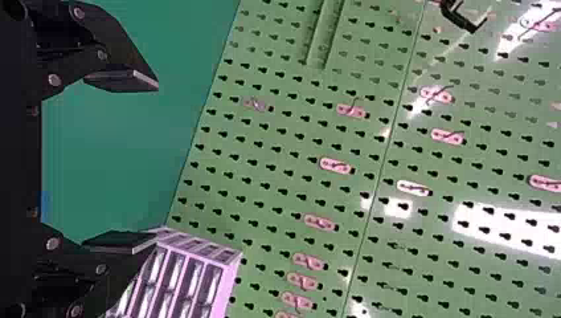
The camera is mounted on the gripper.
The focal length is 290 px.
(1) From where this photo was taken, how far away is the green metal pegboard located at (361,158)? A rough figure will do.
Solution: 732mm
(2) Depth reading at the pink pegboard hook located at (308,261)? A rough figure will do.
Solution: 715mm
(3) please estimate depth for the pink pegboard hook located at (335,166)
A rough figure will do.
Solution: 734mm
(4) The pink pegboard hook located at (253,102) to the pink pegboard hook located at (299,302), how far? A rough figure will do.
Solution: 527mm
